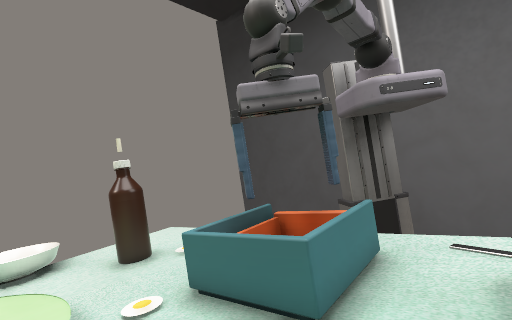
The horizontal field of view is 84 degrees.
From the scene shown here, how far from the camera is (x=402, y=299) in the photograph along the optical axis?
0.299 m

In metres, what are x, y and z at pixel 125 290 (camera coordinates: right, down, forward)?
(-0.207, 0.207, 0.449)

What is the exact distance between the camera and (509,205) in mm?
2216

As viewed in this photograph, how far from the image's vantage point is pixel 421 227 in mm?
2614

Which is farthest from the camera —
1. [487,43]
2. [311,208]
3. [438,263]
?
[311,208]

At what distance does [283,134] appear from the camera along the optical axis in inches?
136.83

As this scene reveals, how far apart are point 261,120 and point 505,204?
2.529 meters

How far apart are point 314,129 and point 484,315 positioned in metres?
3.030

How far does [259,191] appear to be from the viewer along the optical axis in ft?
12.431

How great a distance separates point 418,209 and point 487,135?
2.691 feet

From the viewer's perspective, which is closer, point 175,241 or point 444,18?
point 175,241

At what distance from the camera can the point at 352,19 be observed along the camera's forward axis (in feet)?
2.363

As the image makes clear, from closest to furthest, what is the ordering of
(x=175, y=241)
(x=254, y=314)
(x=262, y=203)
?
1. (x=254, y=314)
2. (x=175, y=241)
3. (x=262, y=203)

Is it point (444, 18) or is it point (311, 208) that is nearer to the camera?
point (444, 18)

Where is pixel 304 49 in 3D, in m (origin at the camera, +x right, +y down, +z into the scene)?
(0.549, -1.250, 3.204)

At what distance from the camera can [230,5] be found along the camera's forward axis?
361.4 centimetres

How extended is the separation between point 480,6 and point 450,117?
871 mm

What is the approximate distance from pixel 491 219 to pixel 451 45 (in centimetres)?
146.4

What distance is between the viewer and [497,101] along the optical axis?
2.210 meters

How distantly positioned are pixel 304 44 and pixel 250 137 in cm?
132.7

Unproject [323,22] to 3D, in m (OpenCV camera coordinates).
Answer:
(0.724, -1.475, 3.038)

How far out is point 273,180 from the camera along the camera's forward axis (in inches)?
142.86

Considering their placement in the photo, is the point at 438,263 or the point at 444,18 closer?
the point at 438,263
